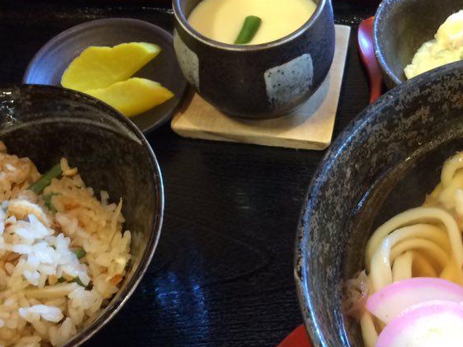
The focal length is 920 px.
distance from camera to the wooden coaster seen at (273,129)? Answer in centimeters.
I'd say 48.7 centimeters.
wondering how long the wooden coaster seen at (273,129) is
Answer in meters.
It's 0.089 meters long.
